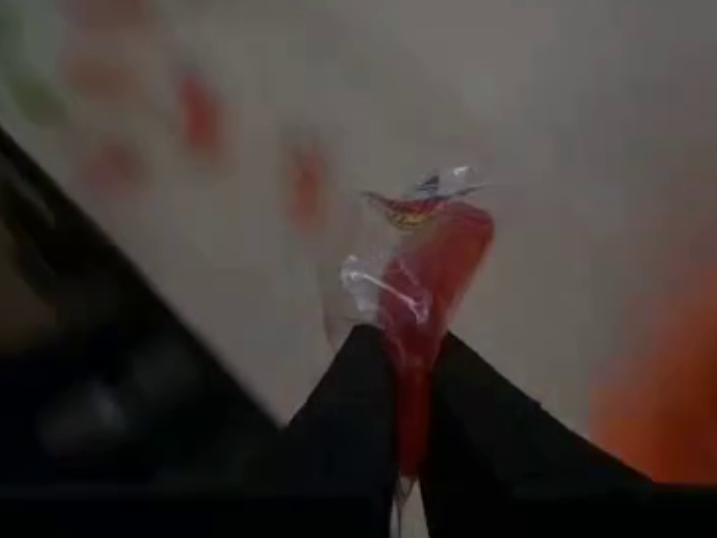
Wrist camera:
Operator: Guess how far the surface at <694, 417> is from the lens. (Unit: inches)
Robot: 11.4 in
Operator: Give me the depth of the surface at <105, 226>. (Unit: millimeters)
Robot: 403 mm
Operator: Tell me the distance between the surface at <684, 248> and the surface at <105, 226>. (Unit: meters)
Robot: 0.329 m
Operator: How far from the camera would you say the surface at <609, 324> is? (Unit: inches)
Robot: 11.6 in
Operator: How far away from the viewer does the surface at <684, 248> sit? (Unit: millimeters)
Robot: 273 mm
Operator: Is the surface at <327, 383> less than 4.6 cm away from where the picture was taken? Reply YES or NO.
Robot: NO
